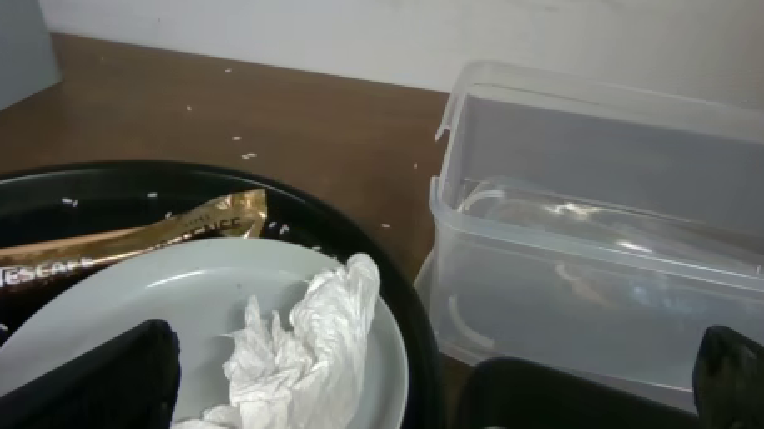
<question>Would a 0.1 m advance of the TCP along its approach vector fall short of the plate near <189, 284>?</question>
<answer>yes</answer>
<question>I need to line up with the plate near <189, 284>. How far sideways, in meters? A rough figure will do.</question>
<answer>left by 0.14 m</answer>
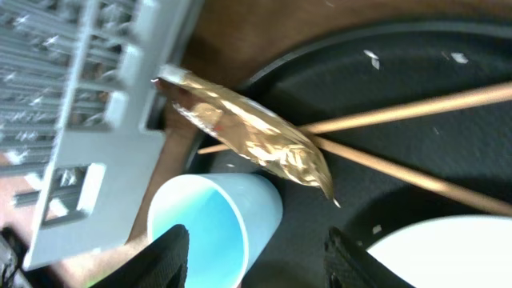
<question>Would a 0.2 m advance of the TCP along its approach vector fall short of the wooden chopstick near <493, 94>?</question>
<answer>no</answer>
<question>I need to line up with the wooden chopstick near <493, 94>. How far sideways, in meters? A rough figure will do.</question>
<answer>right by 0.14 m</answer>
